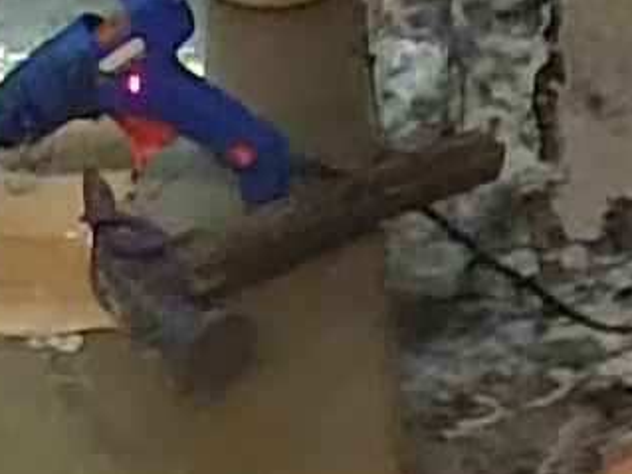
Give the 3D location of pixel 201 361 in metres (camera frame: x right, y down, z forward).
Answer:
(-0.042, 0.045, 0.491)

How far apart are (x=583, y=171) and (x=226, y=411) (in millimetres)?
217

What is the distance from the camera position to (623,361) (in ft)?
2.24

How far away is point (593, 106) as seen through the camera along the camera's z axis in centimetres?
59.2

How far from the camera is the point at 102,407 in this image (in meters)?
0.47

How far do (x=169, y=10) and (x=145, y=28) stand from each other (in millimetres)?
11

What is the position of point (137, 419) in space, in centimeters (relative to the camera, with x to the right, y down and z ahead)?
(-6.2, 6.4, 47.1)

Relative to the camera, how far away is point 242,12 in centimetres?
69.4

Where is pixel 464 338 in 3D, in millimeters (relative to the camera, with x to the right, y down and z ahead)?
(71, 50, 681)

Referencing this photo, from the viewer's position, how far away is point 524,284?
2.147 feet

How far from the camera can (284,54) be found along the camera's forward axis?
0.73m

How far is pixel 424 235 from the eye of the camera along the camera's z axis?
0.66m

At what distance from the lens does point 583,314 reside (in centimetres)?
66.1

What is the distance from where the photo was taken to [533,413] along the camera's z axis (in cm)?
70.4

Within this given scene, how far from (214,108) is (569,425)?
10.62 inches
